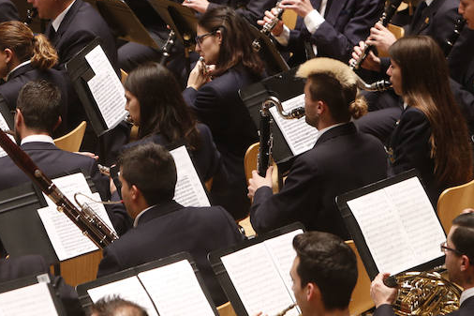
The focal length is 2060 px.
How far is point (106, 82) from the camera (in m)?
9.87
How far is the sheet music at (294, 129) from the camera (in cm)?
886.7
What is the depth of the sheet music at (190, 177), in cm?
810.9
